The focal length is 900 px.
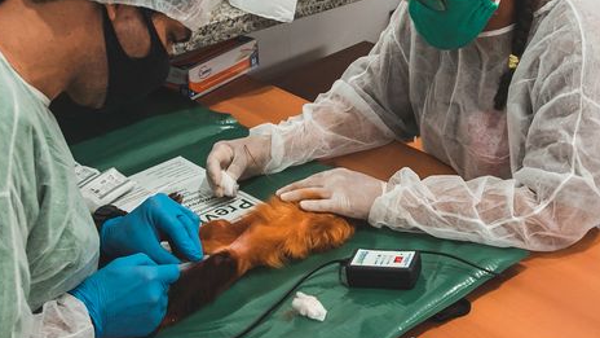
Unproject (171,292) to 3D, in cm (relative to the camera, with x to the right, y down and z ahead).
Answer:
(-20, 19, 143)

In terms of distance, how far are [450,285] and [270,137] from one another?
0.57 m

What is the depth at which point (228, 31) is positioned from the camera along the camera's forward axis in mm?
2080

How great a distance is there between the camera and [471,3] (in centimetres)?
163

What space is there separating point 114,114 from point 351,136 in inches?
21.6

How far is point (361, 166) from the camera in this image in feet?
6.19

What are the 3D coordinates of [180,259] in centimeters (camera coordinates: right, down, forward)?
(-19, 15, 149)

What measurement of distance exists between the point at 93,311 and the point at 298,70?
1.50 metres

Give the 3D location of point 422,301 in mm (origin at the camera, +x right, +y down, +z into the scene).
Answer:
(193, 208, 1411)

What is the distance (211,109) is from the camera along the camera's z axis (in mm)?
2136

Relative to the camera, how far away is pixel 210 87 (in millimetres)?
2210

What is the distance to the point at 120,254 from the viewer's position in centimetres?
154

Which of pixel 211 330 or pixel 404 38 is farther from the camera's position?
pixel 404 38

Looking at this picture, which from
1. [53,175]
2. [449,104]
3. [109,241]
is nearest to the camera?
[53,175]

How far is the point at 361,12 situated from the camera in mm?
3108

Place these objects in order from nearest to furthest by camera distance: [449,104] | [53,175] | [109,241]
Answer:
[53,175] < [109,241] < [449,104]

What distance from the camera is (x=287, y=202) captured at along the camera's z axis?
165 centimetres

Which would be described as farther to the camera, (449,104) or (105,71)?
(449,104)

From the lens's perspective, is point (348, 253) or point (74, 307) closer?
point (74, 307)

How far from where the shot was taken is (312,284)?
1.49 metres

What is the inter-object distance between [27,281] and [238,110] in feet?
3.34

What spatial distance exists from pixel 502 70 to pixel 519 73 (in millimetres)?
86

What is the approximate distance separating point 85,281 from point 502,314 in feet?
2.11
